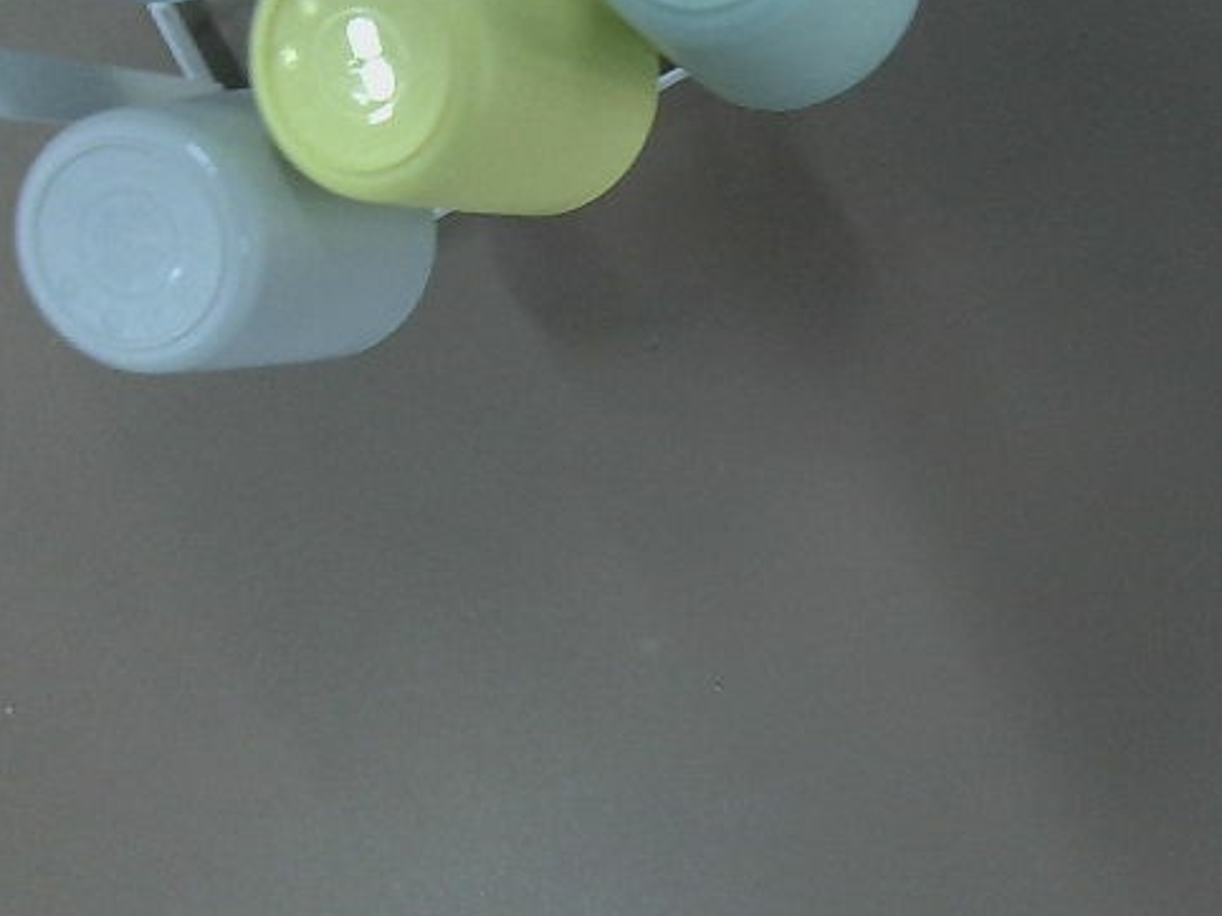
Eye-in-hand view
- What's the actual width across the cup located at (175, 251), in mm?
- approximately 61 millimetres
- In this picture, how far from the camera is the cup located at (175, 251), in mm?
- approximately 254 millimetres
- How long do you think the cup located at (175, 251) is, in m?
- approximately 0.09 metres
